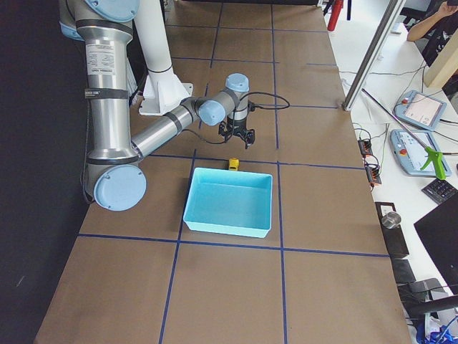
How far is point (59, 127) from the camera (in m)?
0.995
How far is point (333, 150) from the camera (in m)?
1.285
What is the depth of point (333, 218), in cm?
108.1
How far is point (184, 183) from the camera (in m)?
1.170
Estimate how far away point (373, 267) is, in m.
0.968
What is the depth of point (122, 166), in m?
0.605
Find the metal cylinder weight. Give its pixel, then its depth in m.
(392, 219), 1.092 m
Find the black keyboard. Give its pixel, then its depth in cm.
(437, 190), 126.1 cm
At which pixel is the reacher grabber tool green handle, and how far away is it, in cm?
(431, 152), 125.9 cm
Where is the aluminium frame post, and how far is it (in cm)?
(391, 12), 102.5 cm
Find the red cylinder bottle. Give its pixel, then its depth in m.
(336, 11), 2.011 m
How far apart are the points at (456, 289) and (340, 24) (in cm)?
202.9
